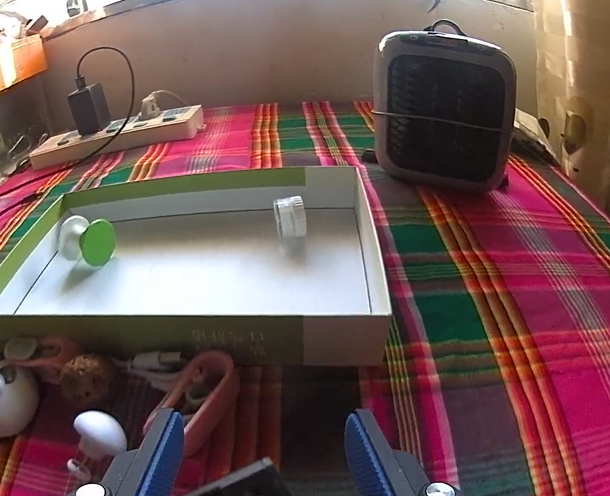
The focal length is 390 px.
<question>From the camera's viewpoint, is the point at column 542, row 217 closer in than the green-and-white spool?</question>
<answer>No.</answer>
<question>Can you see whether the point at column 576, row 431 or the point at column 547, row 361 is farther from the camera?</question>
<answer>point at column 547, row 361</answer>
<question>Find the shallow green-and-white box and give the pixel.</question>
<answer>column 326, row 339</answer>
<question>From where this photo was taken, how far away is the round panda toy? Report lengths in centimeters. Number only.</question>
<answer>Not found.</answer>
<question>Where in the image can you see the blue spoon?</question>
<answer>Blue spoon not visible.</answer>
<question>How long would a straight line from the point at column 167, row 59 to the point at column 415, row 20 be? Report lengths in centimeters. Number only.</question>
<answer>39.6</answer>
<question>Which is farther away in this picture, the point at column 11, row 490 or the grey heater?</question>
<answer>grey heater</answer>
